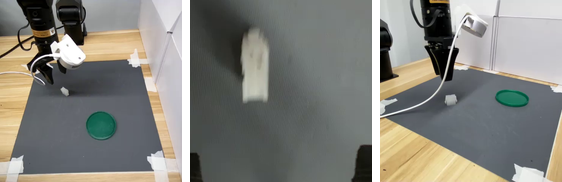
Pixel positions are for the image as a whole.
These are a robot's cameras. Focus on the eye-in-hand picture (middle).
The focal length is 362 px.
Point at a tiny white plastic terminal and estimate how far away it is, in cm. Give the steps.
Position in the image: (255, 65)
Endpoints: (241, 65), (268, 65)
Apparent size = 268 - 241 = 27 px
Actual size ≈ 1.3 cm
Depth = focal length × actual size / apparent size = 362 × 1.3 / 27 = 17.4 cm
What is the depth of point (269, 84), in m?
0.197
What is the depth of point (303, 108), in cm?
20.4
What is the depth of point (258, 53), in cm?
16.7
